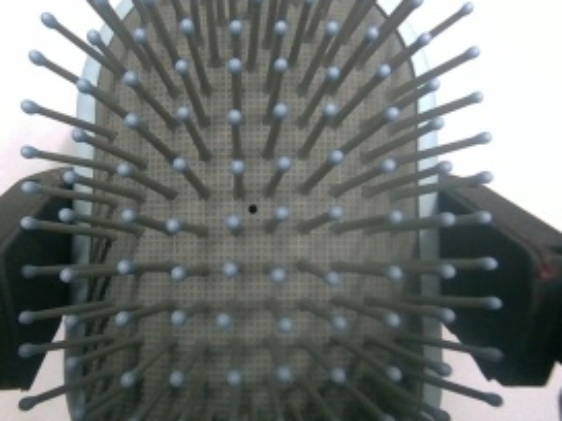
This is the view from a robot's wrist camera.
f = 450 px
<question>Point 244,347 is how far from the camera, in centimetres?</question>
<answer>8.9 centimeters</answer>
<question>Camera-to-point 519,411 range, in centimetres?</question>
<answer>14.2 centimeters</answer>
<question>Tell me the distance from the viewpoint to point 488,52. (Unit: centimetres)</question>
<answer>15.1 centimeters</answer>
